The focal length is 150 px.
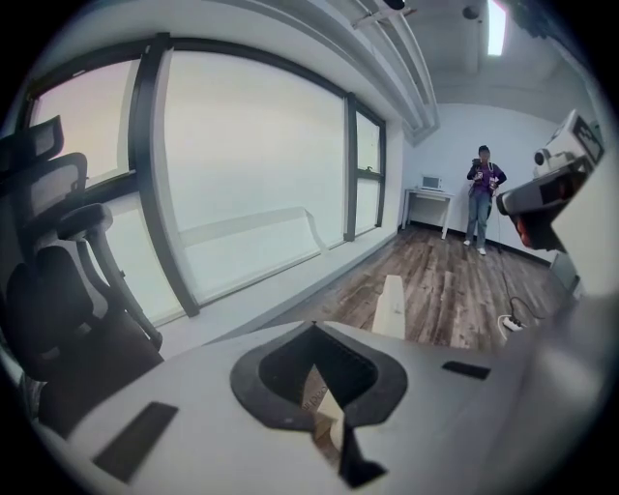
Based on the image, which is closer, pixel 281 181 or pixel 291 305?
pixel 291 305

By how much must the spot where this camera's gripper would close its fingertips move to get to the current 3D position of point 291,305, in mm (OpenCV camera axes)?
(-135, 308, 791)

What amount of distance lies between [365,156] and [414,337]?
193.5 centimetres

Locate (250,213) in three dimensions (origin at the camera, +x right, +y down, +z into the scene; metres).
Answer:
(-0.403, -0.241, 0.921)

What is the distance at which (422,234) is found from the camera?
2.188 meters

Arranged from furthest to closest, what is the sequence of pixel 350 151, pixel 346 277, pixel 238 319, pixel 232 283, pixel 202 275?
pixel 350 151 → pixel 346 277 → pixel 232 283 → pixel 202 275 → pixel 238 319

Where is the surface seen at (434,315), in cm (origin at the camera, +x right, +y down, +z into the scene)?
(80.9, 43.8, 73.8)

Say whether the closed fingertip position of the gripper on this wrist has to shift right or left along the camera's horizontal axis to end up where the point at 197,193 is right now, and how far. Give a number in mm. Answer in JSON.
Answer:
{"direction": "left", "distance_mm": 643}

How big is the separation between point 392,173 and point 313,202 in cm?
151.1

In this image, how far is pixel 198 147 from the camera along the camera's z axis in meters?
0.587

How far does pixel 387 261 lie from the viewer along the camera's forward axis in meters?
1.423

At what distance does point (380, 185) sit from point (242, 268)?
220.7 cm

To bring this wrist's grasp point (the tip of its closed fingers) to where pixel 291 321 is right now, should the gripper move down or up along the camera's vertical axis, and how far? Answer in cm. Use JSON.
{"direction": "down", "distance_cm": 38.0}

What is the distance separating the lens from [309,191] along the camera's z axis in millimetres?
1203

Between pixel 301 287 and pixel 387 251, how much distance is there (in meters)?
1.200

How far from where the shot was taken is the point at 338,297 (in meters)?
0.995

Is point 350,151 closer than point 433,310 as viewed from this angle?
No

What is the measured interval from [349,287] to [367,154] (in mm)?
1676

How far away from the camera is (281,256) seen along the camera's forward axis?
1194mm

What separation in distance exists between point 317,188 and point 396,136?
1.637 m

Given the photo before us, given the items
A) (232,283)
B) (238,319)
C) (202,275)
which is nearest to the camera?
(238,319)

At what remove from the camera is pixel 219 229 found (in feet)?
2.640

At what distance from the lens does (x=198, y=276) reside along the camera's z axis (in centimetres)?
78.0

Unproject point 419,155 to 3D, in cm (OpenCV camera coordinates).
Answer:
(207.8, -181.4, 213.8)

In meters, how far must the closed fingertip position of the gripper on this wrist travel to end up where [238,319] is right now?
0.809

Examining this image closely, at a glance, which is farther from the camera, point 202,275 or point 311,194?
point 311,194

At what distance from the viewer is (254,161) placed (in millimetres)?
832
